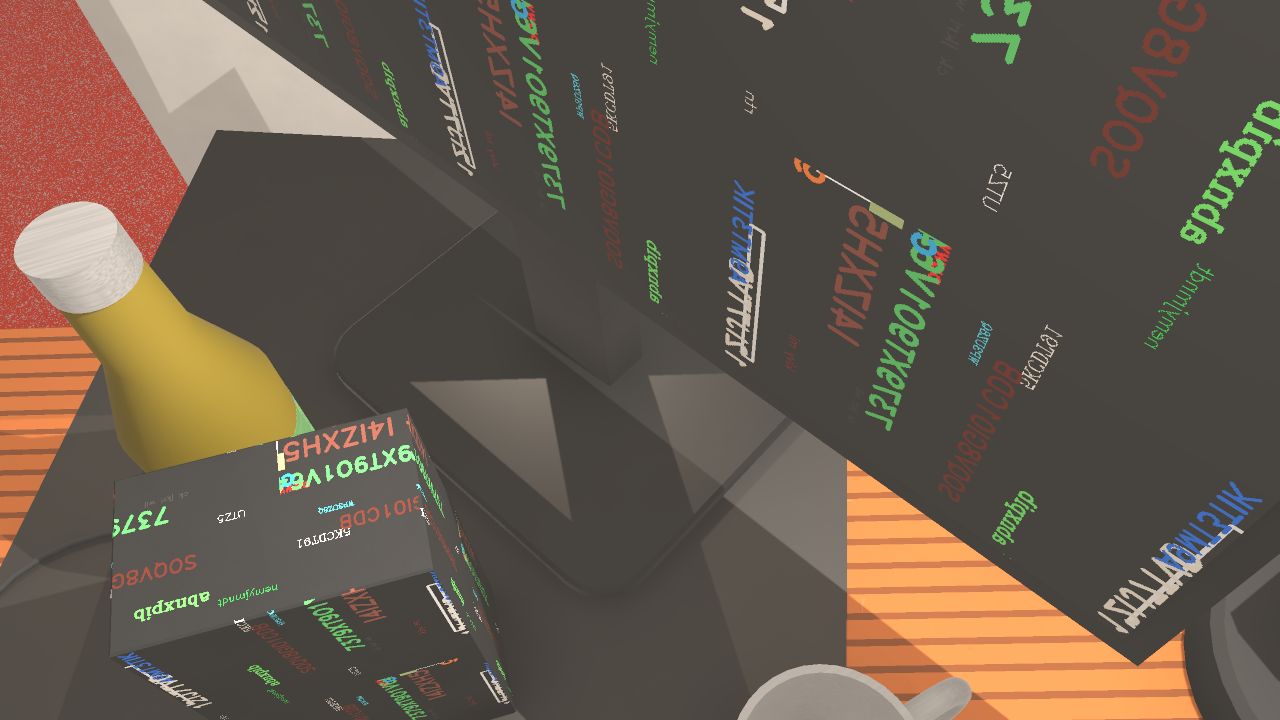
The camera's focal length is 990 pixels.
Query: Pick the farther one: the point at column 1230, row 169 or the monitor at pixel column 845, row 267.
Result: The monitor at pixel column 845, row 267
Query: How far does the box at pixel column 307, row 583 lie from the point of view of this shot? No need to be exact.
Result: 30 cm
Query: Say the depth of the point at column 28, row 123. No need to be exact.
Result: 160 cm
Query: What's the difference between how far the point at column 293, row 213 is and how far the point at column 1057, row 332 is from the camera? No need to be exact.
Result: 36 cm
